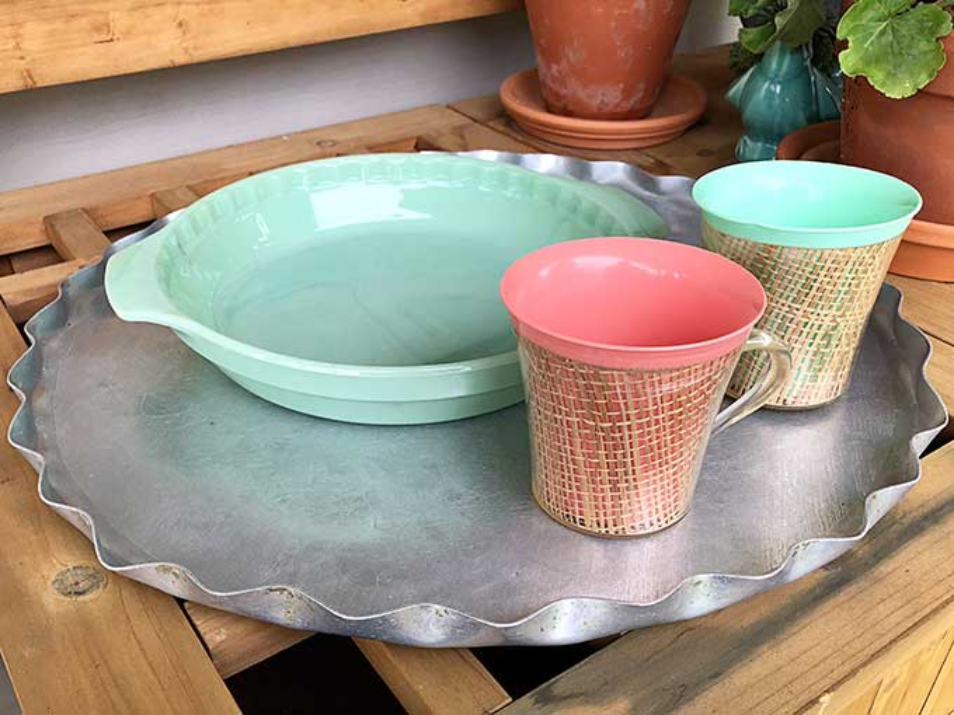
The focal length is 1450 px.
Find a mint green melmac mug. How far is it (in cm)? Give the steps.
Location: (808, 260)
Endpoints: (800, 161), (817, 405)
Size in pixels = √((817 - 800)² + (405 - 161)²) = 245 px
Actual size ≈ 10.3 cm
Depth = focal length × actual size / size in pixels = 1450 × 10.3 / 245 = 61.0 cm
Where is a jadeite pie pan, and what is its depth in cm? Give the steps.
Location: (362, 281)
Endpoints: (114, 306), (665, 234)
Size in pixels = √((665 - 114)² + (306 - 234)²) = 556 px
Actual size ≈ 27.5 cm
Depth = focal length × actual size / size in pixels = 1450 × 27.5 / 556 = 71.7 cm
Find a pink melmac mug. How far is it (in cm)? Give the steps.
Location: (630, 373)
Endpoints: (602, 533), (655, 241)
Size in pixels = √((655 - 602)² + (533 - 241)²) = 297 px
Actual size ≈ 11.2 cm
Depth = focal length × actual size / size in pixels = 1450 × 11.2 / 297 = 54.7 cm
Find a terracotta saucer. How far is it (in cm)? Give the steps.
Location: (603, 132)
Endpoints: (507, 111), (697, 118)
Size in pixels = √((697 - 507)² + (118 - 111)²) = 190 px
Actual size ≈ 13.0 cm
Depth = focal length × actual size / size in pixels = 1450 × 13.0 / 190 = 99.2 cm
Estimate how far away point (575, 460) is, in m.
0.543
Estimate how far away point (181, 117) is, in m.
1.153
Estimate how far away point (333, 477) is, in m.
0.589
